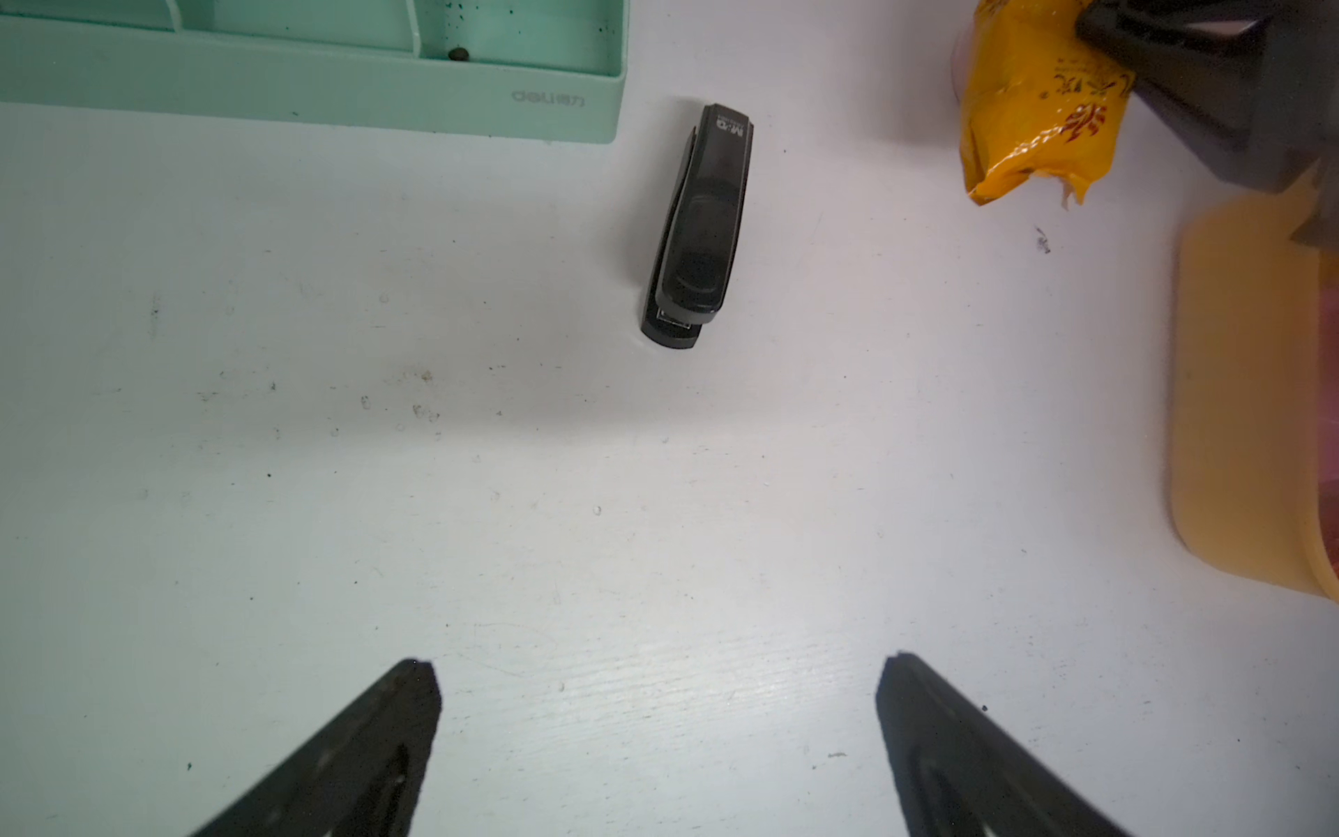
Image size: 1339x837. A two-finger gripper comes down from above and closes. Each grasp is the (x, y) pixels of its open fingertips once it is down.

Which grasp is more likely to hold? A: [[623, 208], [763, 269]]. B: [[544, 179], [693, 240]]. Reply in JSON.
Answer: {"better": "A", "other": "finger_hits_object"}

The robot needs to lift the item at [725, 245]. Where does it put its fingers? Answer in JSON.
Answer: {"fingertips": [[651, 214], [740, 253]]}

